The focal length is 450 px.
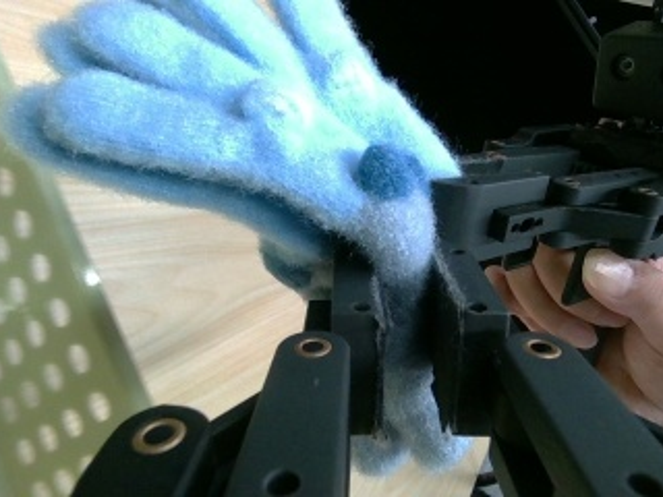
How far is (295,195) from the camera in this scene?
3.32 inches

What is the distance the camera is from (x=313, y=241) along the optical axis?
3.71 inches

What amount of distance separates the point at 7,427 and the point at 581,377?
0.185 meters

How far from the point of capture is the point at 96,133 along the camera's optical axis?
0.073m

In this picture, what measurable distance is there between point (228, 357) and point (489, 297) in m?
0.212

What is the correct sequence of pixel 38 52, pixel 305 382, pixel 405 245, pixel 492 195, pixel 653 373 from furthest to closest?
pixel 38 52
pixel 653 373
pixel 492 195
pixel 405 245
pixel 305 382

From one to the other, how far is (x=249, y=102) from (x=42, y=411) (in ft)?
0.433

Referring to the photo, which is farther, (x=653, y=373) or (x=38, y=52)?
(x=38, y=52)

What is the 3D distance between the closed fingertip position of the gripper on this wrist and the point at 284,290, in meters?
0.216

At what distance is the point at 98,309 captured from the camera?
0.135 metres

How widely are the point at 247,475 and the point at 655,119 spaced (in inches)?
7.61

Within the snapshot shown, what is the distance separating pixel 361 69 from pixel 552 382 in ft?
0.230

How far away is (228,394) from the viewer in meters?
0.249

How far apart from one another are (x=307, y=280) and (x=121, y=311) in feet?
0.522

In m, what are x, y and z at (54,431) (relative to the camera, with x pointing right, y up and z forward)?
(-0.088, -0.059, 0.149)

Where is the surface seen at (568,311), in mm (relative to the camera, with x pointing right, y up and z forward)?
(98, -26, 179)

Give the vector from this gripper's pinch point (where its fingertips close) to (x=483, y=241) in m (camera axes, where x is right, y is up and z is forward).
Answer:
(0.025, 0.010, 0.009)

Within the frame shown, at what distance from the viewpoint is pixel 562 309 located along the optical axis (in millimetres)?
182

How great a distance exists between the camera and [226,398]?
0.246 metres

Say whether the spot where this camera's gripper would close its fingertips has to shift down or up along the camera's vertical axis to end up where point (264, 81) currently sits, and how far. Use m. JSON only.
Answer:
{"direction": "up", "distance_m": 0.038}

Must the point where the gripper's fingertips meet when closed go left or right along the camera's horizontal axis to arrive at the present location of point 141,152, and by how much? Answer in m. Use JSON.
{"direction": "left", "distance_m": 0.048}

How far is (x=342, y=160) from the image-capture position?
0.287 feet

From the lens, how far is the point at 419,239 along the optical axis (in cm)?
8.8

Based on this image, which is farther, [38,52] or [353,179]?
[38,52]

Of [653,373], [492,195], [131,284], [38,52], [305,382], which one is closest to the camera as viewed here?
[305,382]

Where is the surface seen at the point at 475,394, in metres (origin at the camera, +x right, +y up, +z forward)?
(0.024, -0.025, 0.074)

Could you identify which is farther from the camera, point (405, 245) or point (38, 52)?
point (38, 52)
